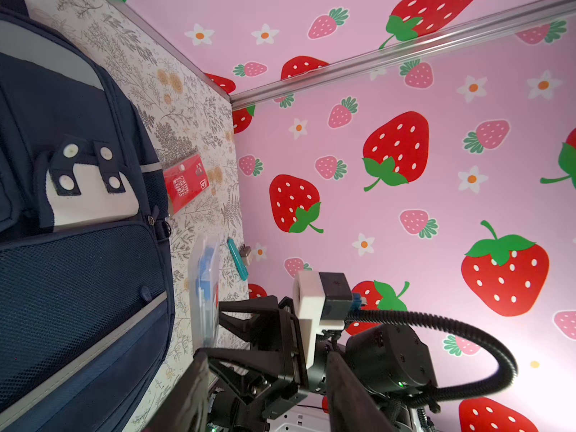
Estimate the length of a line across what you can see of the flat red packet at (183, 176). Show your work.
True size ≈ 7.8 cm
Edge pixels: (179, 163), (192, 199)
Apparent size = √((192 − 179)² + (199 − 163)²) = 38 px
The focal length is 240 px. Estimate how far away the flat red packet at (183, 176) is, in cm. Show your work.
Depth = focal length × true size ÷ apparent size = 240 × 7.8 ÷ 38 = 49.3 cm
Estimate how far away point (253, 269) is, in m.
0.840
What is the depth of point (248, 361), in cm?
21.2
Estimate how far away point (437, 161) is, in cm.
63.4
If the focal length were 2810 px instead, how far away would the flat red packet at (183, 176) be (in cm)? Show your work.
Depth = focal length × true size ÷ apparent size = 2810 × 7.8 ÷ 38 = 576.8 cm
